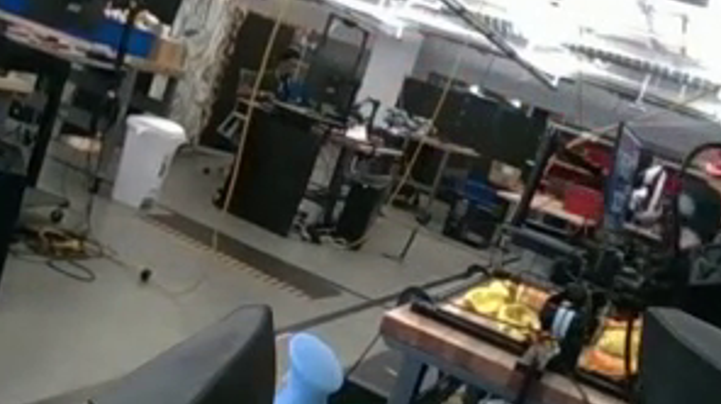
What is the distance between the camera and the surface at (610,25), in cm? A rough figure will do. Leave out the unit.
534

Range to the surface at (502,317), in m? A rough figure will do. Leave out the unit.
2.12

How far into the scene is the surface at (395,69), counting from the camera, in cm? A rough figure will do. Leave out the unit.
597

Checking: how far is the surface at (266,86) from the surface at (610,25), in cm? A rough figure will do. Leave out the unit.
248

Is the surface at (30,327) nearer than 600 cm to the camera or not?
yep

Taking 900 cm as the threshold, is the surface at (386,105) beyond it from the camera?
nope

